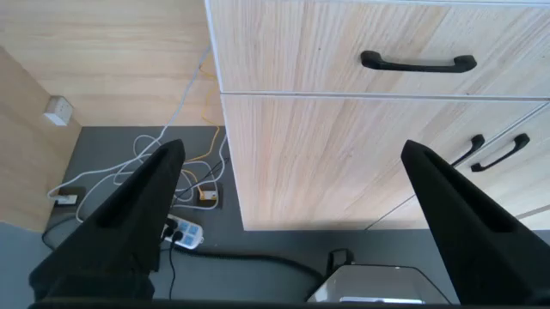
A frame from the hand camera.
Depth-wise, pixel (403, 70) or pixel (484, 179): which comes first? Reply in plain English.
The closer one is pixel (403, 70).
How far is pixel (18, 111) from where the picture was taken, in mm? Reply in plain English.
Around 880 millimeters.
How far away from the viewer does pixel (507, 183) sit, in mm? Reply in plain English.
I'd say 681 millimeters.
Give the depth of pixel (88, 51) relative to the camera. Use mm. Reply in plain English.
Pixel (88, 51) sits about 853 millimeters away.
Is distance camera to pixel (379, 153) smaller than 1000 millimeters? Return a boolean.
true
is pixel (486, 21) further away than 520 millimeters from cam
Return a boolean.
false
